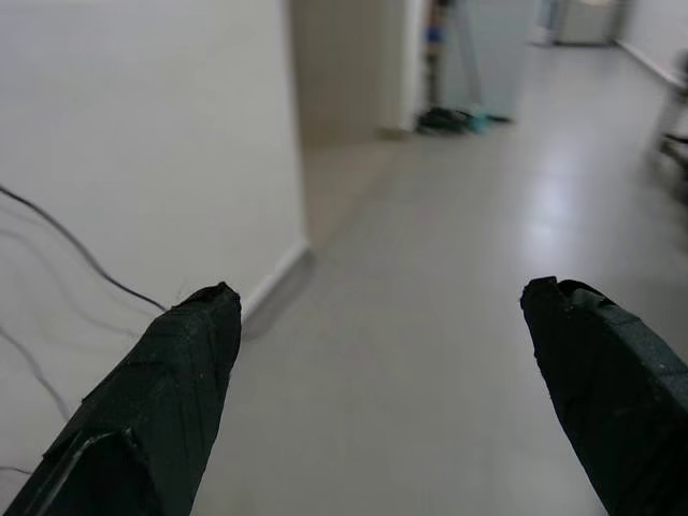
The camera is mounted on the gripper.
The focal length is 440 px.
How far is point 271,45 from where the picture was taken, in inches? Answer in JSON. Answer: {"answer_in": 38.1}
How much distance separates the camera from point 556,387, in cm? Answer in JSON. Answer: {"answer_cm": 9.1}
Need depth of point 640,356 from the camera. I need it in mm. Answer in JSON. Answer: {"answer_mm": 69}
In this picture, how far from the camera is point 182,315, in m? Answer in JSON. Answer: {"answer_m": 0.085}
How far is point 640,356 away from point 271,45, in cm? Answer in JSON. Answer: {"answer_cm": 103.3}
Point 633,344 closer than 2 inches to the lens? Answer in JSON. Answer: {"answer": false}
